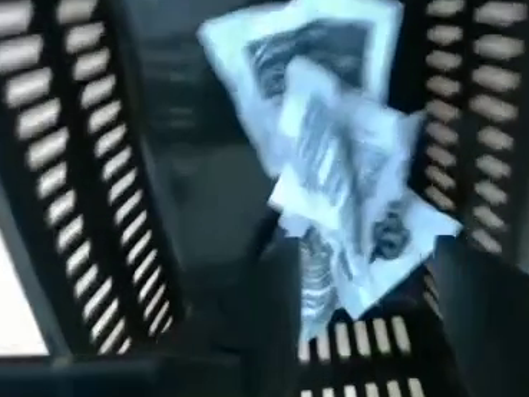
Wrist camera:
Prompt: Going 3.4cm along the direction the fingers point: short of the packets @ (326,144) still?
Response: no

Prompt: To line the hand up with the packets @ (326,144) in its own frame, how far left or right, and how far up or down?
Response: left by 0.9cm / up by 2.1cm

